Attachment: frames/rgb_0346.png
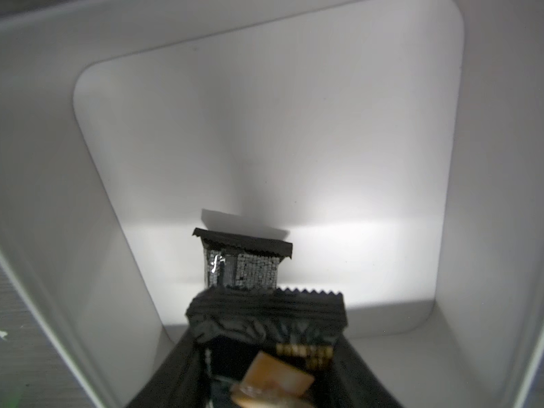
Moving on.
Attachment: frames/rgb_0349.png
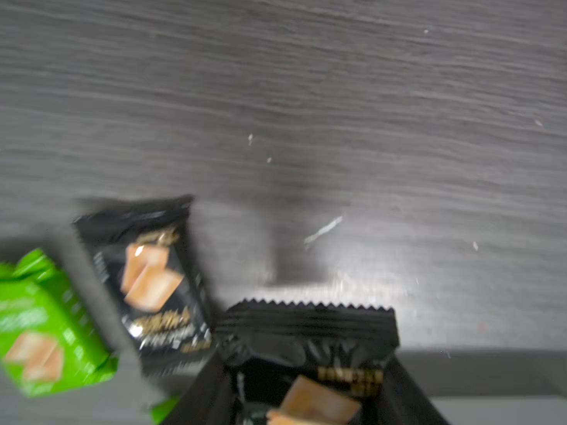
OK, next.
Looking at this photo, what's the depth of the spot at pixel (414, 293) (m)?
0.144
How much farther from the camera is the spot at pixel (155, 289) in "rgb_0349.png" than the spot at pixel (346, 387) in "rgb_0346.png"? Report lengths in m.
0.067
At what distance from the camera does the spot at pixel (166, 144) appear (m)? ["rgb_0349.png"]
0.121
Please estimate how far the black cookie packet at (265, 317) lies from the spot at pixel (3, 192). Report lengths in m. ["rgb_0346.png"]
0.096
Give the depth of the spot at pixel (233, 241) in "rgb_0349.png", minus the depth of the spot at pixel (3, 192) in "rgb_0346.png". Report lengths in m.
0.066
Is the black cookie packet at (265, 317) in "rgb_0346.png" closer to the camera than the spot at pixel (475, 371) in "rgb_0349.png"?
yes
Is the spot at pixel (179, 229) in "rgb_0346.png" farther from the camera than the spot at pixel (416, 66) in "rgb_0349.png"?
yes
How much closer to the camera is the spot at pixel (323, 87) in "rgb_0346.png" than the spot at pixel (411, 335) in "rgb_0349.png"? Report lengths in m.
0.048
